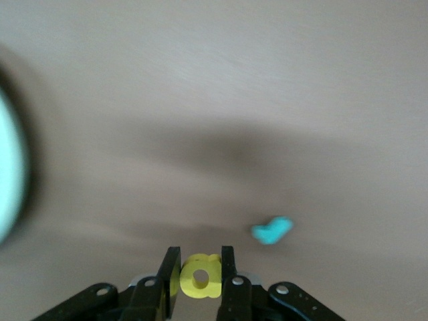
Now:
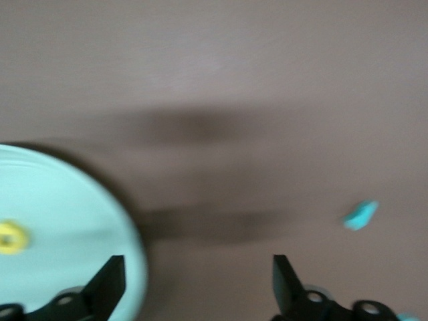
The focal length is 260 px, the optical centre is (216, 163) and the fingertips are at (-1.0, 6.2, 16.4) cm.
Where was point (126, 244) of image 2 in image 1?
[8, 182]
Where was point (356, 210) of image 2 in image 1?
[270, 223]
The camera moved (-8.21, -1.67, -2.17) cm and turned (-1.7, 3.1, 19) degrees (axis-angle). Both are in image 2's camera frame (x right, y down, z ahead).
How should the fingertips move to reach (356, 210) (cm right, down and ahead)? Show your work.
Match in image 1: (270, 223)
Lens distortion: small
Corrected for the turn = (270, 223) rotated by (1.7, -3.1, -19) degrees = (270, 196)
Disparity in x = 270 - 356 = -86 px
Pixels from centre = 270 - 216 = 54 px
Depth = (focal length · move right - pixels from centre · move ahead) / disparity = (260 · (-8.21) - 54 · (-2.17)) / (-86) = (-2134.6 - (-117.18)) / (-86) = -2017.42 / (-86) = 23.5 cm
Right of the camera = (x - centre x) · depth / focal length = (356 - 216) · 23.5 / 260 = 12.7 cm
Down from the camera = (y - centre y) · depth / focal length = (210 - 163) · 23.5 / 260 = 4.2 cm
From the fingertips = (right, down, depth) - fingertips = (12.7, 4.2, 23.5) - (-1.0, 6.2, 16.4) = (13.7, -2.0, 7.1) cm
Between the fingers? no
